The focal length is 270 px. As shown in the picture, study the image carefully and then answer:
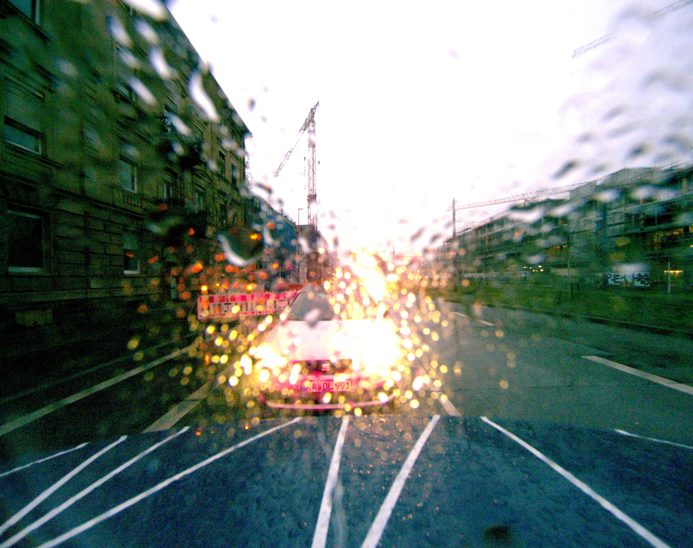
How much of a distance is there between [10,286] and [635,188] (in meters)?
68.0

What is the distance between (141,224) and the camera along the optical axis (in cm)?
1219

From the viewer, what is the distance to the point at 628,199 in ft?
147

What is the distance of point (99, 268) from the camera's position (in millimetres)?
10046

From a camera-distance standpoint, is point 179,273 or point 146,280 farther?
point 179,273

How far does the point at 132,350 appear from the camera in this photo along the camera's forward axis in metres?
6.62

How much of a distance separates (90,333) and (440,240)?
31340mm

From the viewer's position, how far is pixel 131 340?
7600mm

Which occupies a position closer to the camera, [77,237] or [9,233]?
[9,233]

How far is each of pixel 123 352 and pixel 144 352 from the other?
0.46 metres

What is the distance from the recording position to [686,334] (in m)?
6.22

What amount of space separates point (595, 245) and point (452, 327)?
6129 cm

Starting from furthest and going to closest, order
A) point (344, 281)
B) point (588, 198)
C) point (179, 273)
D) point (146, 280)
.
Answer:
point (588, 198) → point (344, 281) → point (179, 273) → point (146, 280)

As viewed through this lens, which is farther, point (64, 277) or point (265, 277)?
point (265, 277)

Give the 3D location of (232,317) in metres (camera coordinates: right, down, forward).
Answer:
(-4.57, 1.76, 10.67)

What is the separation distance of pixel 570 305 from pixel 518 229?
71874mm

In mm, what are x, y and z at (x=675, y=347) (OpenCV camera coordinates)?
(6828, 1515, 5438)

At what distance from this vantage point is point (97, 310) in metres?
9.80

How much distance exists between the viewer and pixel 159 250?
43.3 ft

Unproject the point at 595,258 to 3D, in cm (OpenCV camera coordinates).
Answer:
(4725, -284, 5033)

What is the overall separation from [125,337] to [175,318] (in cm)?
235

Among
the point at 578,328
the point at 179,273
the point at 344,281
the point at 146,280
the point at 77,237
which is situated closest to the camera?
the point at 578,328

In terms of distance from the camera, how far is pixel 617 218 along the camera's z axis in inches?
1817
